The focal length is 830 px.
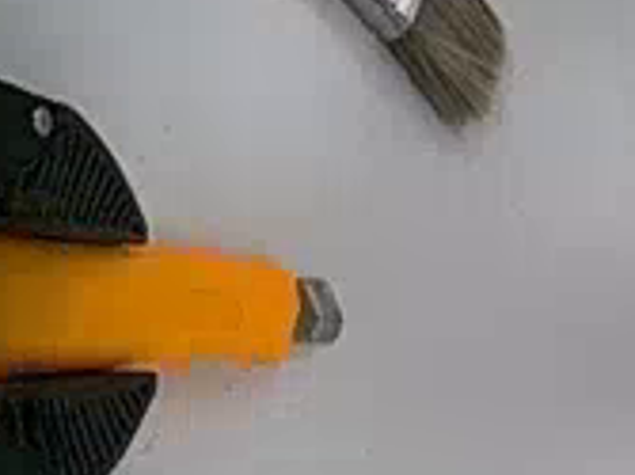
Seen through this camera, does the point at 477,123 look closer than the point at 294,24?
No

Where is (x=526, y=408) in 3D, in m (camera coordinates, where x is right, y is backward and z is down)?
(0.089, -0.340, 0.073)

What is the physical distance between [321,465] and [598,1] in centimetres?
31.1

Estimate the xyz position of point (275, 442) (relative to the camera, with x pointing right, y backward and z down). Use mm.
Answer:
(-12, -244, 61)

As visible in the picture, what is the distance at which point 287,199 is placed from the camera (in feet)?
0.864

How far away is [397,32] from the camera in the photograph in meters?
0.296

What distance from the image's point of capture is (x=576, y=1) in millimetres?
422

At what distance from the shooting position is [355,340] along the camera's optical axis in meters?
0.274

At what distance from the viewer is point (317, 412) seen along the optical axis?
258mm

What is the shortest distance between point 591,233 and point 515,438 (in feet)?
0.404

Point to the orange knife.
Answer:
(36,313)

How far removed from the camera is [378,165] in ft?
0.973

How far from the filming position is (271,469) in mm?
242

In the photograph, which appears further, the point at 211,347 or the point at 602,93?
the point at 602,93

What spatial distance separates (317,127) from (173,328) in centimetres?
10.8

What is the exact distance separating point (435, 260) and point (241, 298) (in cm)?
11.8

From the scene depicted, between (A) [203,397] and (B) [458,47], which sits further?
(B) [458,47]

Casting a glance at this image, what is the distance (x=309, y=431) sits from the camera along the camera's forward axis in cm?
25.5
